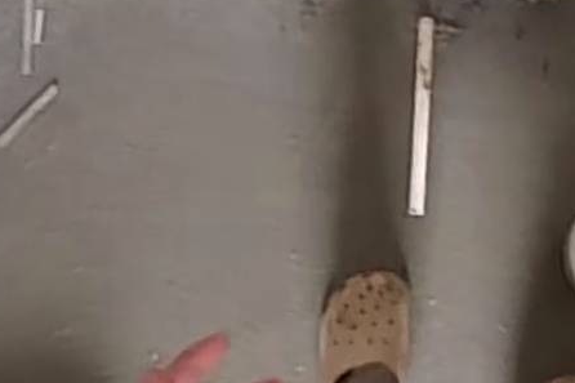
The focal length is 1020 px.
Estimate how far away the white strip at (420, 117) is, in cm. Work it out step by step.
Opposite edges: (426, 16), (417, 218)
True span: about 28.5 cm
Apparent span = sqrt((426 - 417)^2 + (218 - 16)^2) = 202 px
Distance from the camera = focal length * true span / apparent span = 1020 * 28.5 / 202 = 143.9 cm
